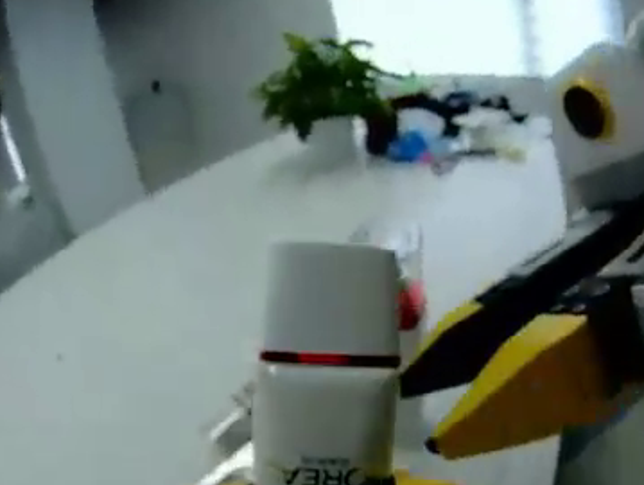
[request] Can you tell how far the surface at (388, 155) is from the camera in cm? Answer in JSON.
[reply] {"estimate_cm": 98.5}
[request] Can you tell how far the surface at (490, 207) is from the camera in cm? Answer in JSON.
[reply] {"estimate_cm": 62.2}
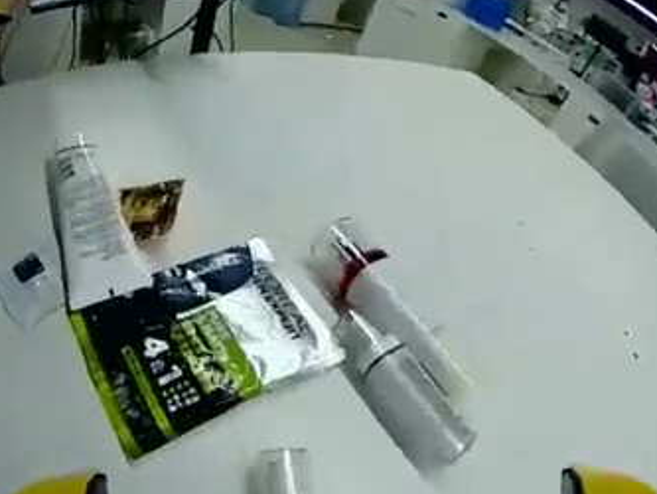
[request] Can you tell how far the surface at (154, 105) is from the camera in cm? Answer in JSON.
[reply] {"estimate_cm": 43.5}
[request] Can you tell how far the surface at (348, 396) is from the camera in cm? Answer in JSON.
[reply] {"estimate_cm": 25.8}
